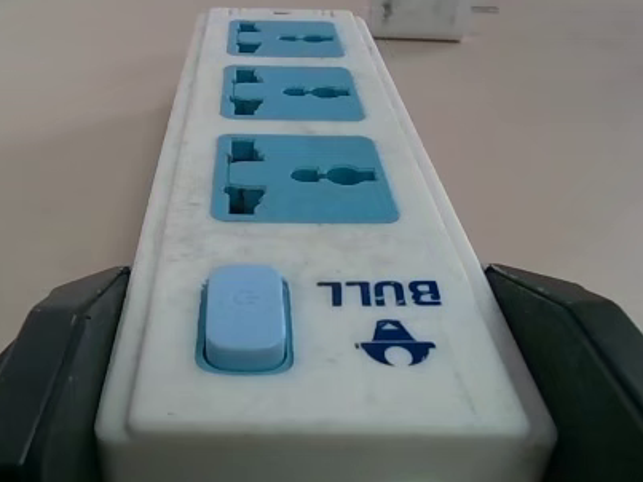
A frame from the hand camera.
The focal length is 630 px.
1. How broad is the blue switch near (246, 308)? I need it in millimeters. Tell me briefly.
About 11 millimetres.
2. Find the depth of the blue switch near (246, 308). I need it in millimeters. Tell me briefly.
Around 85 millimetres.
